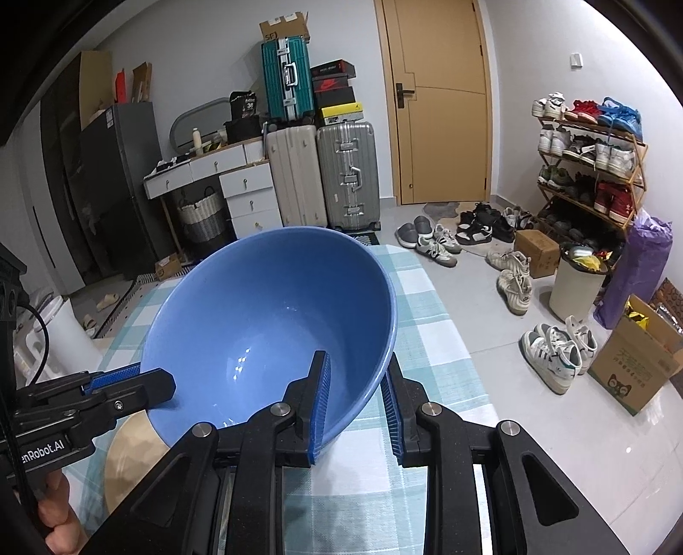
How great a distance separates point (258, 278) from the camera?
21.3 centimetres

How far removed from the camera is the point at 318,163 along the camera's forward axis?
1.667 meters

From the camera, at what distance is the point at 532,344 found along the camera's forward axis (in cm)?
85.8

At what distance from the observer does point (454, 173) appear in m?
2.496

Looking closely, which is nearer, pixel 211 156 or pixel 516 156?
pixel 211 156

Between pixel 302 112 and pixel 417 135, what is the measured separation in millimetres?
1314

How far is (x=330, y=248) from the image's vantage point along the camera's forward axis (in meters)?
0.187

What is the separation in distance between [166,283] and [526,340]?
1.278 m

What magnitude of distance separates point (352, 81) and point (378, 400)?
8.477 feet

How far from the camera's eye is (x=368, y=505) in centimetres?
20.6

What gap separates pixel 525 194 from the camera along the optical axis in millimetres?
2029

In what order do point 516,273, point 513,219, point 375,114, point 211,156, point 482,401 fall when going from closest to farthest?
point 482,401
point 516,273
point 211,156
point 513,219
point 375,114

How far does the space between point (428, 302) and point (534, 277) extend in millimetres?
1277

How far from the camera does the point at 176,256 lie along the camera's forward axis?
1.881m

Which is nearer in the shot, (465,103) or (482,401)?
(482,401)

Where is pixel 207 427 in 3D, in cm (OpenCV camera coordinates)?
(-4.7, 4.3, 6.6)

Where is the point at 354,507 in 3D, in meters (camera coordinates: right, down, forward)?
(0.000, 0.222, 0.204)

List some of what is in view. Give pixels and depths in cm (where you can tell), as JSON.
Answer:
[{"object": "bin", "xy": [576, 286], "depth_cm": 88.2}, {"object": "shoe rack", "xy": [593, 162]}]
